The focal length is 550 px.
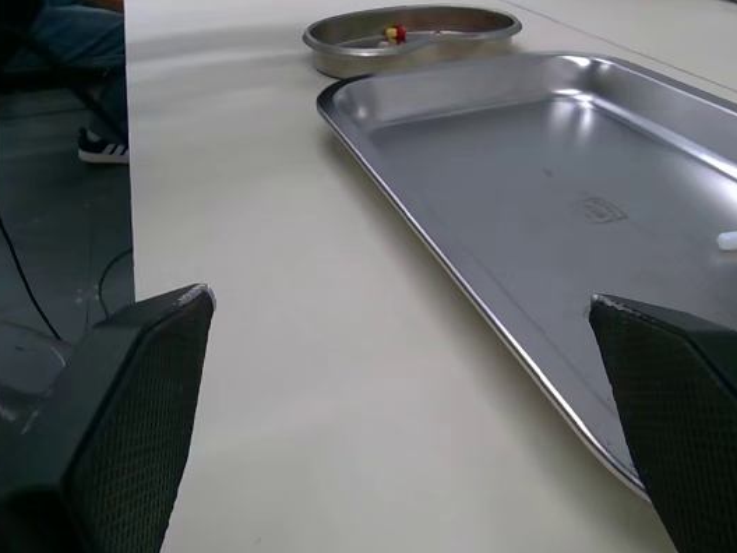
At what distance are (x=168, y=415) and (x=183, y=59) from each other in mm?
437

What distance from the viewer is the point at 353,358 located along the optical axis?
0.181 meters

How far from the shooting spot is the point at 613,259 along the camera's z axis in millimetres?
224

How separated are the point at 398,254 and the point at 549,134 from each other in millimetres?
151

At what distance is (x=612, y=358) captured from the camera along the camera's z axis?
96 millimetres

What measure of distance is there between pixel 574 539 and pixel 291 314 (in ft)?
0.374

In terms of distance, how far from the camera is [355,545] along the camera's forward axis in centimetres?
13.1

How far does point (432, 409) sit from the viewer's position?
0.537 ft

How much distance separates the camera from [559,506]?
5.45 inches

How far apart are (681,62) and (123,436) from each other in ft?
1.599

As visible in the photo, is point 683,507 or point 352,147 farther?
point 352,147

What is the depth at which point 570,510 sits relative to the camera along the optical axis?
0.450 feet

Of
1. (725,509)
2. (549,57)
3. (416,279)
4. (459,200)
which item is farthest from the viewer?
(549,57)

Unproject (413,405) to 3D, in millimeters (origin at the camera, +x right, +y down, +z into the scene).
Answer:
(13, 39, 165)

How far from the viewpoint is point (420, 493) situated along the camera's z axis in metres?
0.142

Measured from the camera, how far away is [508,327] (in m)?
0.168

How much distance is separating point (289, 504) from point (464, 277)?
9.3 cm

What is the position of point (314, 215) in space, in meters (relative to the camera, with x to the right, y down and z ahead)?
(-0.025, -0.028, 0.252)

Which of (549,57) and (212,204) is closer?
(212,204)

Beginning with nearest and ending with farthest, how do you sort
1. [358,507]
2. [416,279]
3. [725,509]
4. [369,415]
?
1. [725,509]
2. [358,507]
3. [369,415]
4. [416,279]

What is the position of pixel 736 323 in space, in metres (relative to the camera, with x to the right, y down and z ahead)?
(0.130, 0.017, 0.192)

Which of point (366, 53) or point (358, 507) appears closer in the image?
point (358, 507)

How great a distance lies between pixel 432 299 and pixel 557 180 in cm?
11.6
